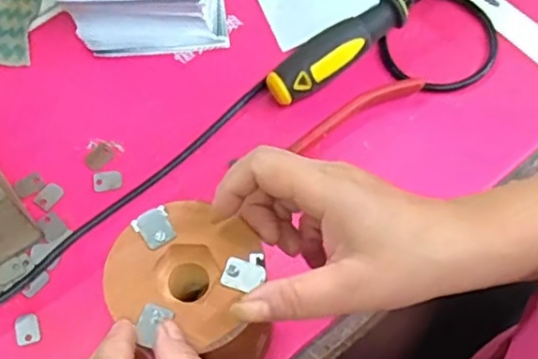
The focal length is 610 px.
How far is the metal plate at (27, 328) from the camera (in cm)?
38.9
